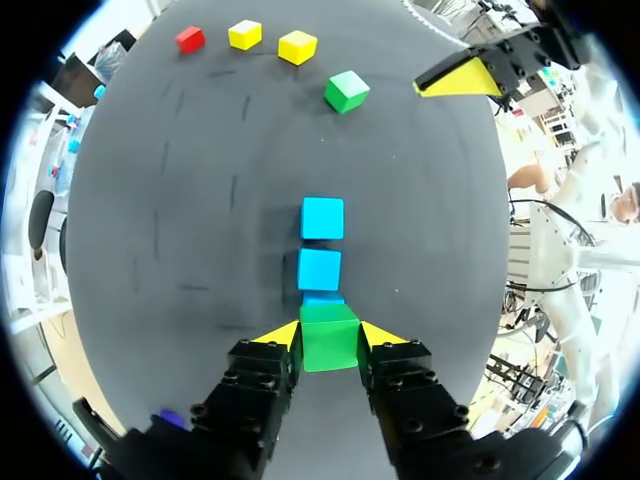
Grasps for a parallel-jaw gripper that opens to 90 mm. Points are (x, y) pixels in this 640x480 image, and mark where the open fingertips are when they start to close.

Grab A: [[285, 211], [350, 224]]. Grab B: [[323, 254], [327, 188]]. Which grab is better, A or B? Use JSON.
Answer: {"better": "A", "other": "blocked"}

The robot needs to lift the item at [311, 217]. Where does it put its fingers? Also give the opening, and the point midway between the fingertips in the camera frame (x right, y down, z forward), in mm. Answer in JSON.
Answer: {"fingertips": [[287, 220], [347, 221]], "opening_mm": 52, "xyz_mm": [-10, -20, 177]}

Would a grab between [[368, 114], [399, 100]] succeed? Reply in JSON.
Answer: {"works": false, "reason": "misses"}

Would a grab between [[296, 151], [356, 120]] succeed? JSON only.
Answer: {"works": false, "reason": "slips"}

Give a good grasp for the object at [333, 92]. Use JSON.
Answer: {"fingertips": [[324, 82], [364, 114]]}

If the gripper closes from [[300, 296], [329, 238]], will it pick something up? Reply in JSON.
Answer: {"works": false, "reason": "blocked"}

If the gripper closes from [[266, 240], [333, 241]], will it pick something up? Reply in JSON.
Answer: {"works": false, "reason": "blocked"}

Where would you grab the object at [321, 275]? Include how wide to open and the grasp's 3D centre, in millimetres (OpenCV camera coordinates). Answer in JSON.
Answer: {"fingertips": [[283, 266], [344, 267]], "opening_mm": 53, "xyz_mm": [-13, 19, 177]}

